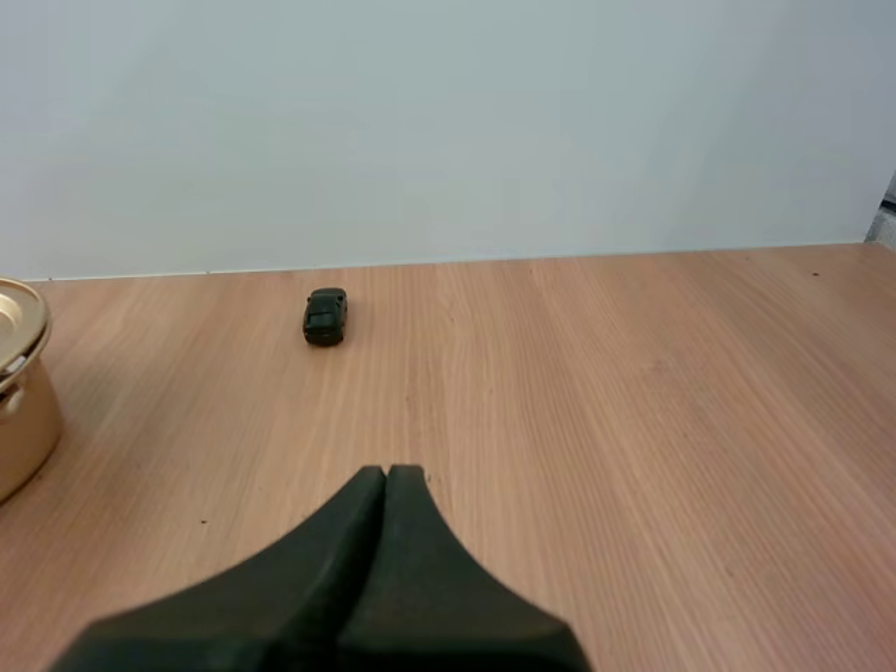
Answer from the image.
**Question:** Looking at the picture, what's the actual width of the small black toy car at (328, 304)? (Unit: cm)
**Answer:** about 2.9 cm

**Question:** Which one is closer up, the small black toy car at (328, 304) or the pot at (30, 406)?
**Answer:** the pot

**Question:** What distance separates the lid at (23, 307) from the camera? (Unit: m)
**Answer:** about 0.293 m

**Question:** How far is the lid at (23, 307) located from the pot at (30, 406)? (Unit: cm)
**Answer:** about 5.6 cm

